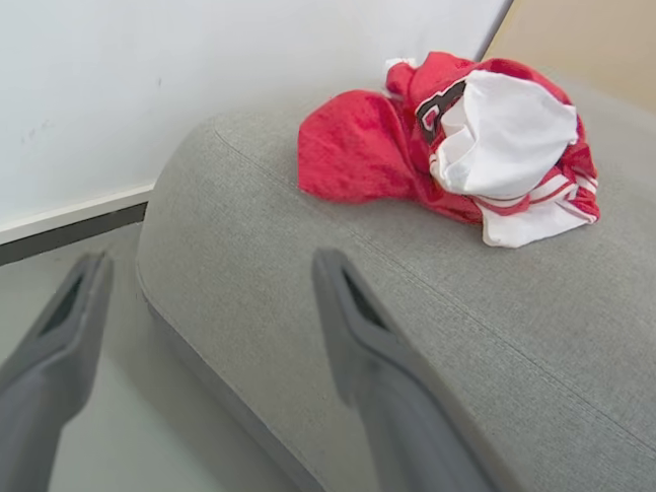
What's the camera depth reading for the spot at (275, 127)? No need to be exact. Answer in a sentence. I'd estimate 0.49 m.
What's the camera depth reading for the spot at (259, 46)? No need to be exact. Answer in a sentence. I'd estimate 0.82 m.
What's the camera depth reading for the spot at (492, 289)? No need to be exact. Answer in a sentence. I'd estimate 0.41 m.
